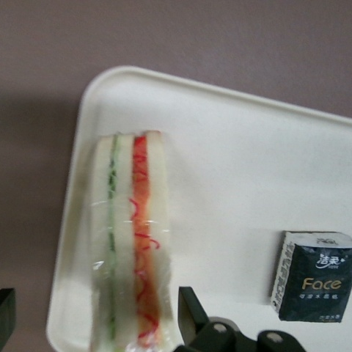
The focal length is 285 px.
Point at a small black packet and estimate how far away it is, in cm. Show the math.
Pixel: (315, 276)
Endpoints: (305, 321), (326, 232)
Size in pixels = √((326 - 305)² + (321 - 232)²) = 91 px
Physical size ≈ 7.7 cm
Distance from the camera = focal length · physical size / size in pixels = 285 · 7.7 / 91 = 24.1 cm
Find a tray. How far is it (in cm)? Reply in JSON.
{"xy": [231, 182], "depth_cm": 23.8}
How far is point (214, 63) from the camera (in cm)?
21.3
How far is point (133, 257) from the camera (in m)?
0.169
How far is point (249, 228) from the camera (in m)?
0.249
